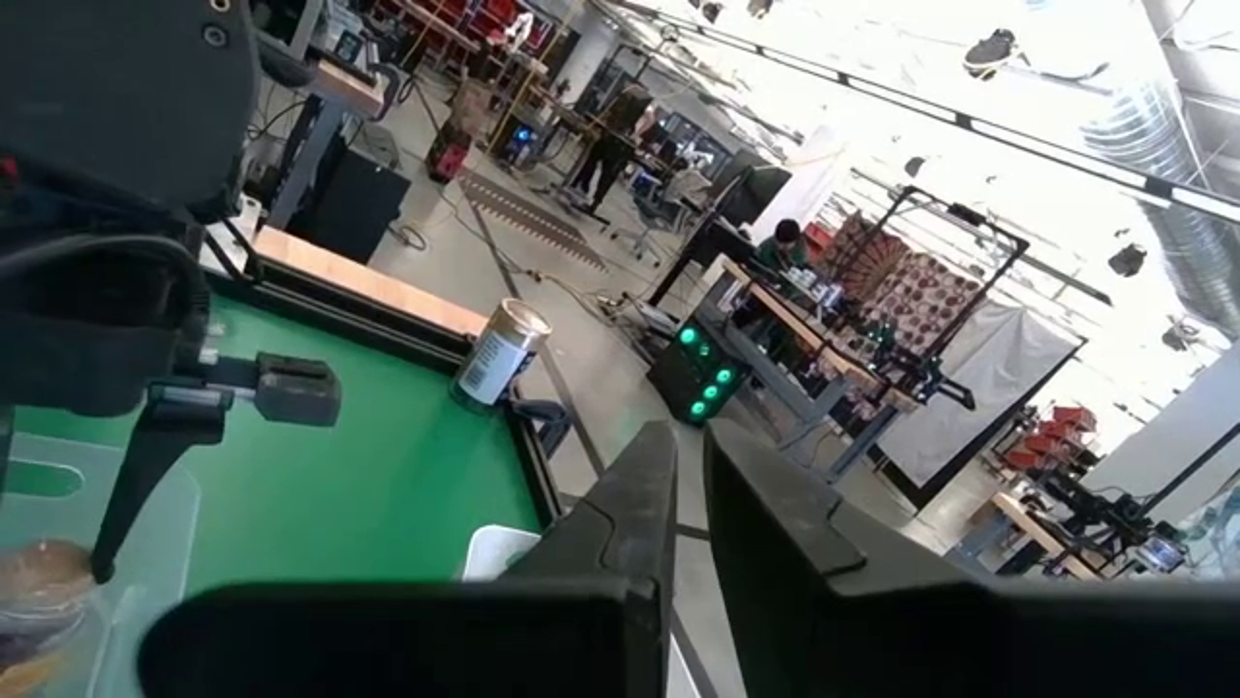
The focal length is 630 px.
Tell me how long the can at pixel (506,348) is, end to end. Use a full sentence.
The estimate for the length of the can at pixel (506,348) is 119 millimetres.
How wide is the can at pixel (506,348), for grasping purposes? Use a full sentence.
From the image, the width of the can at pixel (506,348) is estimated at 52 millimetres.
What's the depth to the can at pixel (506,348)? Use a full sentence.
Relative to the camera, the can at pixel (506,348) sits at a depth of 624 millimetres.
